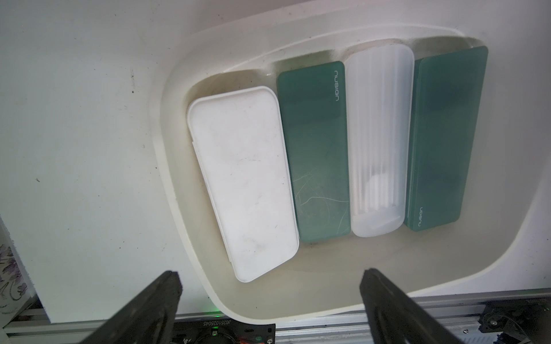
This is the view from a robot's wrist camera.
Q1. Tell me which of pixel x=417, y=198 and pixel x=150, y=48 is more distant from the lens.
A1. Pixel x=417, y=198 is more distant.

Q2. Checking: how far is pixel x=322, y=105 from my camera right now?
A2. It's 0.201 meters away.

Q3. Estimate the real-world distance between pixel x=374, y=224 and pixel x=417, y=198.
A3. Looks like 0.059 meters.

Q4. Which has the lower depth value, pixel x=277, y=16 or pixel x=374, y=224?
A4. The closer one is pixel x=277, y=16.

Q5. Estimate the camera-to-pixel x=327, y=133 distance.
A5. Around 0.211 meters.

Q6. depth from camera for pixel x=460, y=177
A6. Looks like 0.229 meters.

